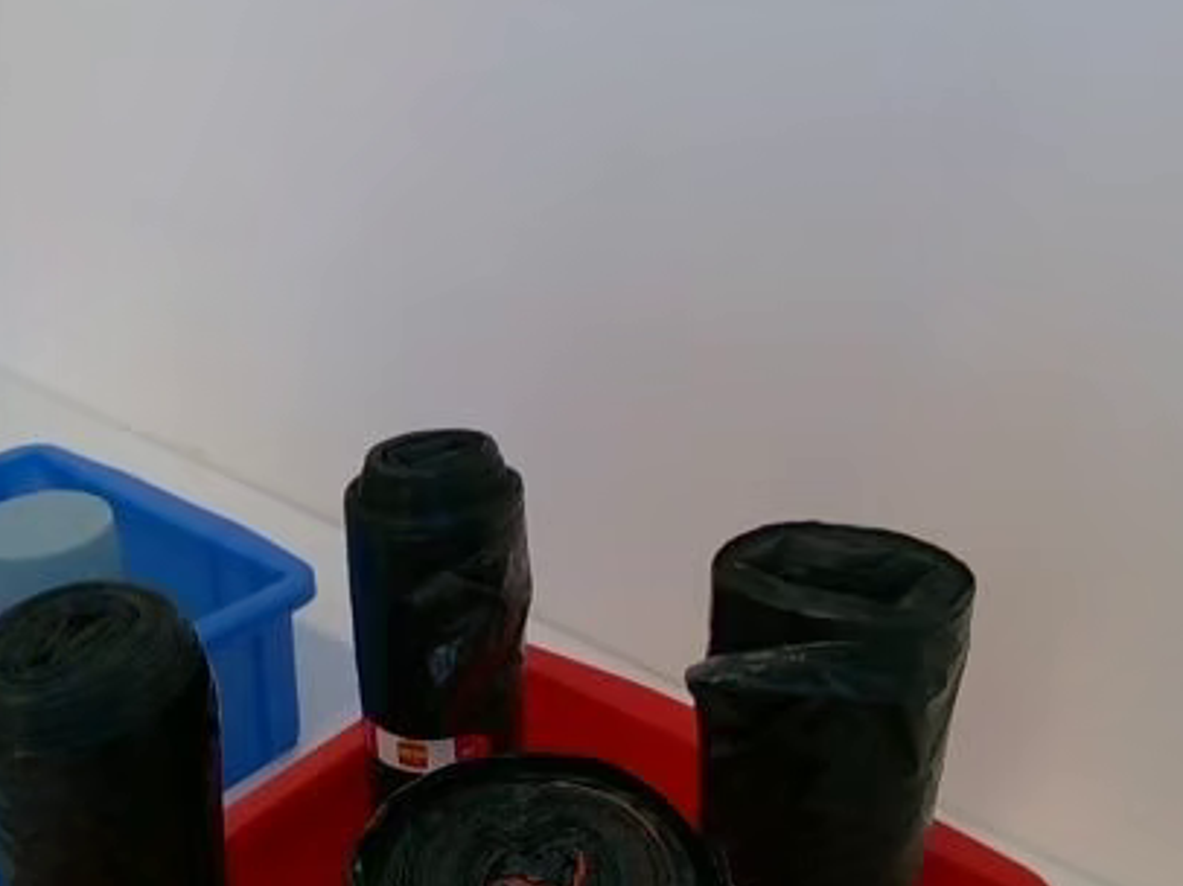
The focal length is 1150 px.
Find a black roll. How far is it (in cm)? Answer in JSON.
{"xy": [435, 499], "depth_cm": 25.0}
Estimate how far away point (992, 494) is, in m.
0.340
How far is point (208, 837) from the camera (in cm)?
20.4
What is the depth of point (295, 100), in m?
0.468
